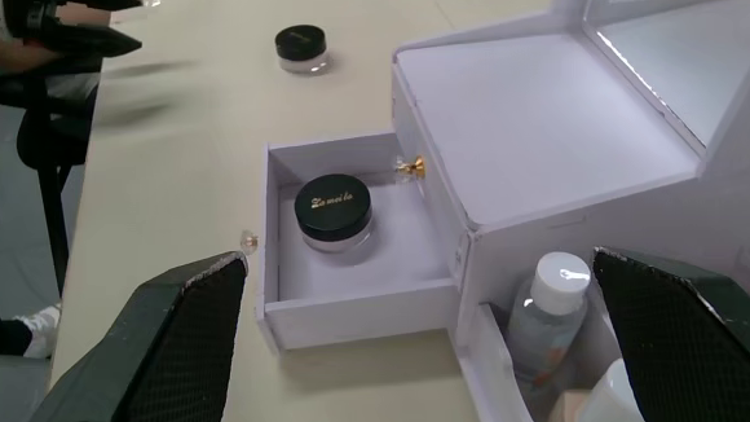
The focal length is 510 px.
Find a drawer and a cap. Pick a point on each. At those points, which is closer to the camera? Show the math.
Drawer: at (376, 298), depth ≈ 29.6 cm
Cap: at (563, 275), depth ≈ 22.9 cm
Compare the depths: 22.9 < 29.6
Answer: cap
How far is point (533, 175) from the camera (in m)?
0.272
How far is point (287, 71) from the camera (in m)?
0.556
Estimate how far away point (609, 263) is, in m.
0.099
